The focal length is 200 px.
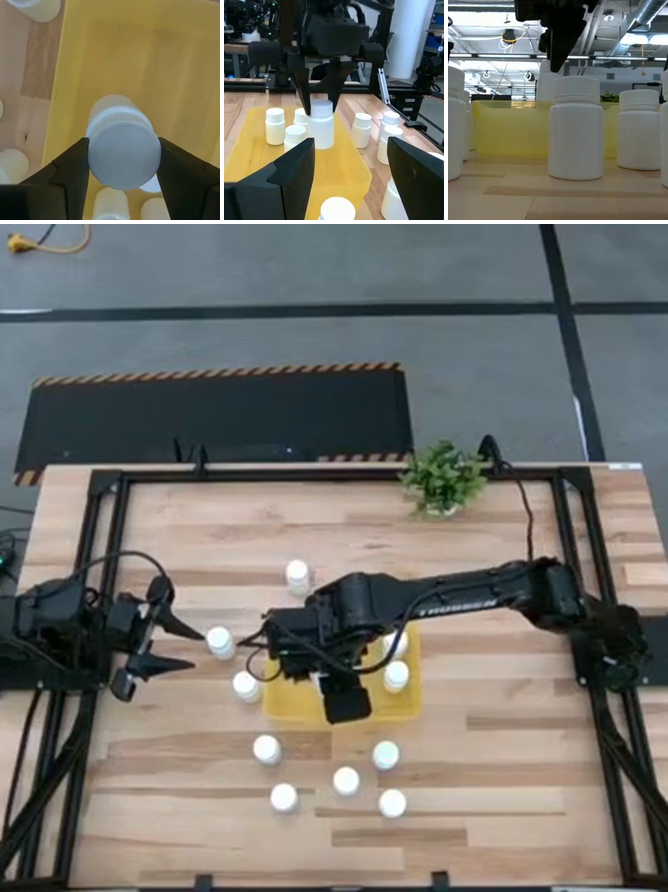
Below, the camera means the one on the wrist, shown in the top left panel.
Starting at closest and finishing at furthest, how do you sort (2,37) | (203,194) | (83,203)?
1. (203,194)
2. (83,203)
3. (2,37)

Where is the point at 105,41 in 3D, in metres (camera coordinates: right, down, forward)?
(-0.005, -0.073, 0.214)

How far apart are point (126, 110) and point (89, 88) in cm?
12.1

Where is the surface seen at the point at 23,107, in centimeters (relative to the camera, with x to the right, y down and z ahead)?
(-10.1, -0.3, 22.7)

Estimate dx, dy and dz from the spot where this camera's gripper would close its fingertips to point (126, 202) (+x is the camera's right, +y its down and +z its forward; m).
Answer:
(0.012, 0.086, 0.117)

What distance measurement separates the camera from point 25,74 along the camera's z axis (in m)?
0.221

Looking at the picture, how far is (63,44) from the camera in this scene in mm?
151

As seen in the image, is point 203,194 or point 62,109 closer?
point 203,194

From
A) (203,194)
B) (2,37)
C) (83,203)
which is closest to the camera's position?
(203,194)

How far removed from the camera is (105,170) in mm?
94

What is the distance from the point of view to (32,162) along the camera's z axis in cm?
23.8

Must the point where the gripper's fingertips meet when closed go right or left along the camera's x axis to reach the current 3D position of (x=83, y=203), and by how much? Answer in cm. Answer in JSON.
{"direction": "left", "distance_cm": 1.9}

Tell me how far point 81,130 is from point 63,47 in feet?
0.348

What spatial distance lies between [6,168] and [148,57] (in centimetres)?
18.7

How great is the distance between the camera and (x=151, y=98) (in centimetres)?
22.3

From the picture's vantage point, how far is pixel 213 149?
23.0cm

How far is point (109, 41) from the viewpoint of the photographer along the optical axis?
214mm

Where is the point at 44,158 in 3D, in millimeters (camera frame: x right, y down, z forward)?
(-54, 41, 164)

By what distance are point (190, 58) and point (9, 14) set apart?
0.200m

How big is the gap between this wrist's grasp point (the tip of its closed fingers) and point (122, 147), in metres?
0.017

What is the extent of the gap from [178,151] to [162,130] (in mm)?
145

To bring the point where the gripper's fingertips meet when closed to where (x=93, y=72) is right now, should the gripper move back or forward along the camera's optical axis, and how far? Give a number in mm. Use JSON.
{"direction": "forward", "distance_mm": 110}

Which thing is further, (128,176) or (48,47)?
(48,47)

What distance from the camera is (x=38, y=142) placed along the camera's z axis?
0.233 metres

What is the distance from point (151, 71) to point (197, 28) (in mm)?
64

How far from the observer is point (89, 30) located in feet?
0.697

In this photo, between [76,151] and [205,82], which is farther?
[205,82]
